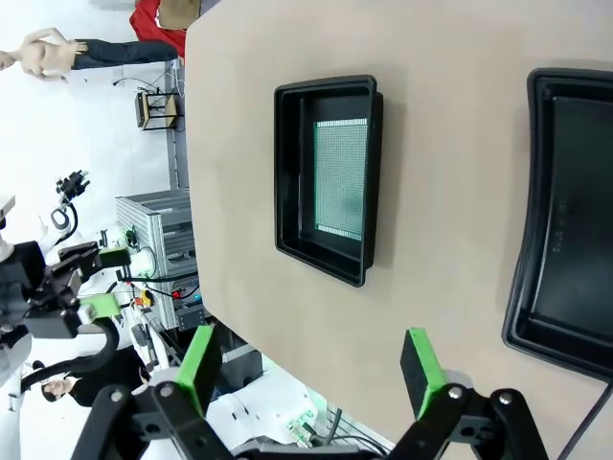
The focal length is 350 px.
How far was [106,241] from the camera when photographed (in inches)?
81.74

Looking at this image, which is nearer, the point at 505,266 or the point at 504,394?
the point at 504,394

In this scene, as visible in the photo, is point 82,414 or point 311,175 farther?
point 82,414

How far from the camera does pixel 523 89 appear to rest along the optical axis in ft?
0.64

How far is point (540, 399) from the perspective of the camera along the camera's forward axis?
0.708 feet

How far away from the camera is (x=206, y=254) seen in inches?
25.50

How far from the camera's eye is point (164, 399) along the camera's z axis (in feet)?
0.29

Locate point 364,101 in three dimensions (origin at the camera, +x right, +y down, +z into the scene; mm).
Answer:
(54, -129, 301)

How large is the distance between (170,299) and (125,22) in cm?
273.5

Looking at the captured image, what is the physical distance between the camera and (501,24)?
0.19 metres

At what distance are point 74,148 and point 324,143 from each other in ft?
9.88

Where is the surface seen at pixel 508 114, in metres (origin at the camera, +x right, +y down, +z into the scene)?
(0.147, -0.091, 0.209)

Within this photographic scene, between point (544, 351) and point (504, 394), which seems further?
point (544, 351)

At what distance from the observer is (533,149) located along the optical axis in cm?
17.5

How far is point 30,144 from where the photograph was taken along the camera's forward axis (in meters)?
2.15

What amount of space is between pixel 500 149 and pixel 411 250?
4.78 inches

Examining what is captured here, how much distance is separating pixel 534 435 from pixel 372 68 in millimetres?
308

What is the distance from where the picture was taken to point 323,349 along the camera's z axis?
425mm

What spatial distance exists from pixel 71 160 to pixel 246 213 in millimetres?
2840

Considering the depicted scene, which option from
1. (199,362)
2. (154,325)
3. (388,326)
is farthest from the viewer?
(154,325)

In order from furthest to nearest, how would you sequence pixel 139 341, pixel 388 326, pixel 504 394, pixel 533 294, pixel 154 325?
pixel 139 341
pixel 154 325
pixel 388 326
pixel 533 294
pixel 504 394

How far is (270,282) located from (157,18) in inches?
105.13

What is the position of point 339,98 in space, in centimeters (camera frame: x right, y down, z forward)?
(3.3, -14.1, 32.4)
